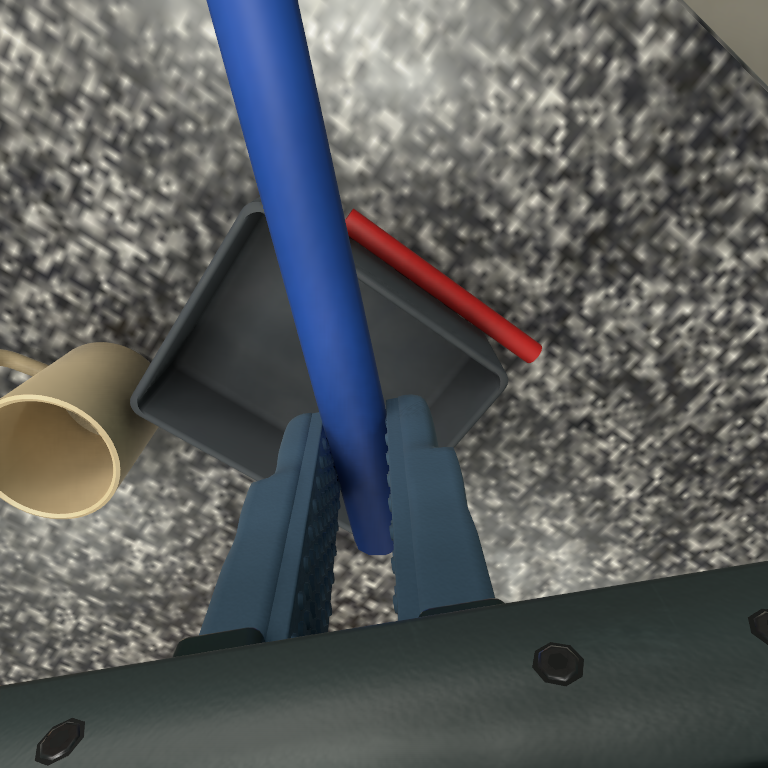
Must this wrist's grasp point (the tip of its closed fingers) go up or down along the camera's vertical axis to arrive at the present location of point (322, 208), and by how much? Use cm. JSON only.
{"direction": "up", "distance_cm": 4.9}

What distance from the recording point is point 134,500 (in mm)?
456

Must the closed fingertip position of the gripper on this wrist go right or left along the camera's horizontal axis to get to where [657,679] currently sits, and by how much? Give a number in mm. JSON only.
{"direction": "right", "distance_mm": 30}

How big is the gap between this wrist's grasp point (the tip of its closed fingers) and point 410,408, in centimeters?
2.0

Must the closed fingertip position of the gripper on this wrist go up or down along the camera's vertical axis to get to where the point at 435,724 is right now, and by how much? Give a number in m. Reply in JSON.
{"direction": "down", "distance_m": 0.017}

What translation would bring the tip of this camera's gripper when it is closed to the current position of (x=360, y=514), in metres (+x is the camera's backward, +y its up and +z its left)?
(0.007, -0.019, 0.000)

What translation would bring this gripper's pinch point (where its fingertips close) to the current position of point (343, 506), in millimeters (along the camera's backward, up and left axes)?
(-241, -70, 22)

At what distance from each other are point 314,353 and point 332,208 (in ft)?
0.102

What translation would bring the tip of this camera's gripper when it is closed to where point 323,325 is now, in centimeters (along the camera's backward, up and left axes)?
(3.0, 2.7, 0.7)

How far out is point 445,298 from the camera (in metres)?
0.378

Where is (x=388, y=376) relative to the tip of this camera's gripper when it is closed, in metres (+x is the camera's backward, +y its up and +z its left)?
(-0.259, 0.020, -0.009)

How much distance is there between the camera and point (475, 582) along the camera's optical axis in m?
0.083

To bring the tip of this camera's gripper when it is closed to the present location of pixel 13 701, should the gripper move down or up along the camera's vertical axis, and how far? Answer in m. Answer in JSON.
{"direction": "down", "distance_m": 0.021}

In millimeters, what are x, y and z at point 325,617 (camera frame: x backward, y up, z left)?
(-103, -42, 11)

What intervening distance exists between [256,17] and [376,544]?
4.65 inches

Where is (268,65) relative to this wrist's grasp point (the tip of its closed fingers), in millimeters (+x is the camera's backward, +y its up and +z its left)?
(51, 70, 15)

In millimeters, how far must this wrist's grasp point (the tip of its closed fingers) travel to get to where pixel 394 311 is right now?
249

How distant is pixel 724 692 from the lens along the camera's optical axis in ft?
0.162

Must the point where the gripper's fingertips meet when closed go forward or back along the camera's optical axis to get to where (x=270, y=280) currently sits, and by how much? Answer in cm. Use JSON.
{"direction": "forward", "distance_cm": 22.9}
